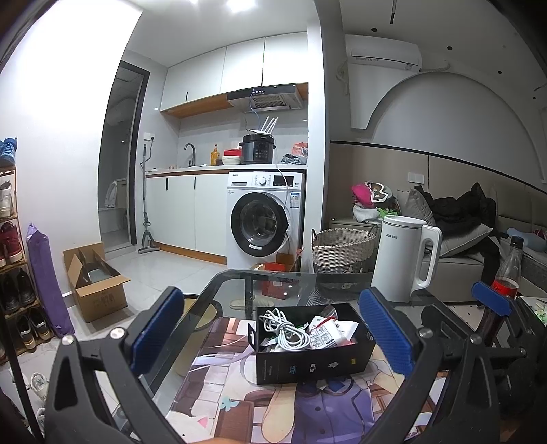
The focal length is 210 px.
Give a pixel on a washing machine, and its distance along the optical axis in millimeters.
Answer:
(265, 224), 1638 millimeters

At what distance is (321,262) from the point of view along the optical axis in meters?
1.280

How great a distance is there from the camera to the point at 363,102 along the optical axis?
1676 mm

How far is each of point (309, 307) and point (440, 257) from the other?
1328mm

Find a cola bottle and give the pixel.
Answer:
[509,270]

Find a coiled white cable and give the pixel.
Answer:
[285, 328]

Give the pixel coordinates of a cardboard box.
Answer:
(92, 282)

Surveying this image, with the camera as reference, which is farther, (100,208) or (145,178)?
(145,178)

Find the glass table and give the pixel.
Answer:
(308,282)

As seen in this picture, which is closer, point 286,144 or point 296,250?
point 296,250

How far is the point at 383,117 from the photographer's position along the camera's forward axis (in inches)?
66.51

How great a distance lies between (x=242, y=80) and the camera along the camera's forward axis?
1686 millimetres

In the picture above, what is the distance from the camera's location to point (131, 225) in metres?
2.009

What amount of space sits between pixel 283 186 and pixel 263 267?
1.970ft

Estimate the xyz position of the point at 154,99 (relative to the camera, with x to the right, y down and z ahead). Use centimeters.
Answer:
(-144.9, -158.3, 193.3)

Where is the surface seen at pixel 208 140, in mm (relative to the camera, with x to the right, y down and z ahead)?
(-772, -1057, 2308)

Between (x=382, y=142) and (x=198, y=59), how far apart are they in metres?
2.296

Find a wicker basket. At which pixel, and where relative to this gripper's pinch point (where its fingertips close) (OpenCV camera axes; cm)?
[344,248], offset (43.2, 8.9, 107.9)

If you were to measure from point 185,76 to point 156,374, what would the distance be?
2.769m

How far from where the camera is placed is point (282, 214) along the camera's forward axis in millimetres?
1463

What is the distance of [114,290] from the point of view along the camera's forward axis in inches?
36.42

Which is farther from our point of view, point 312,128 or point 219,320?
point 312,128

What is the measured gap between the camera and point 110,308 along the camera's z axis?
2.930 ft
